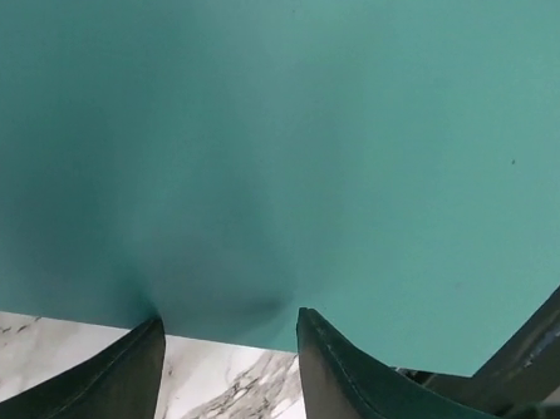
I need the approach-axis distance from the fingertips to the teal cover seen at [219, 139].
Something like 2.8 cm.
